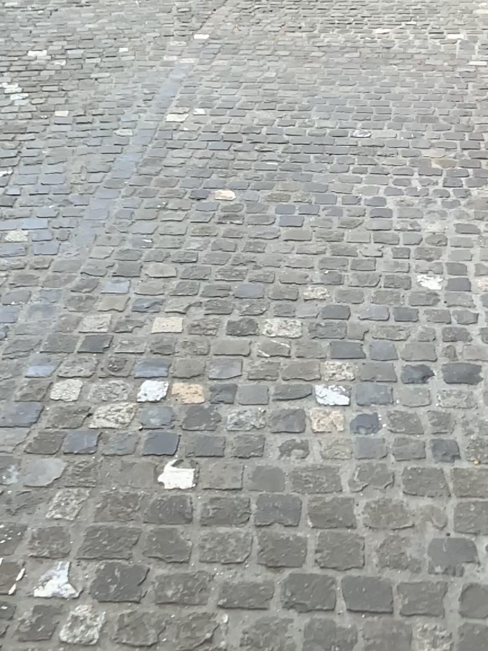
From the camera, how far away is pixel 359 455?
2.23 m

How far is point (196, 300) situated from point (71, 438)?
0.71 m

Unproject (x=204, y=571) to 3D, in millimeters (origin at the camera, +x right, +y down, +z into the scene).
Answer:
(-77, 485, 1929)

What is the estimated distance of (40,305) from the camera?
2.90 m

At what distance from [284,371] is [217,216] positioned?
3.42 ft

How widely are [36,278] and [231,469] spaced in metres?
1.16

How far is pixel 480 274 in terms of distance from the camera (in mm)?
2967

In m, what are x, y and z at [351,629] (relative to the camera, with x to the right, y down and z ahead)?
(0.20, 0.55, 1.78)

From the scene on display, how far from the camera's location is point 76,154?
402cm

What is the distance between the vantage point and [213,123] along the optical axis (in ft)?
14.1

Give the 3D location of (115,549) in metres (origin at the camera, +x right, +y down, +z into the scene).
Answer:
(-0.26, 0.45, 1.99)

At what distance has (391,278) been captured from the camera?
9.75 feet

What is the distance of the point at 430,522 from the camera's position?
2.02m

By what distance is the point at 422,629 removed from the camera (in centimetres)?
178

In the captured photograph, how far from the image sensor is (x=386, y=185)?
3629 millimetres
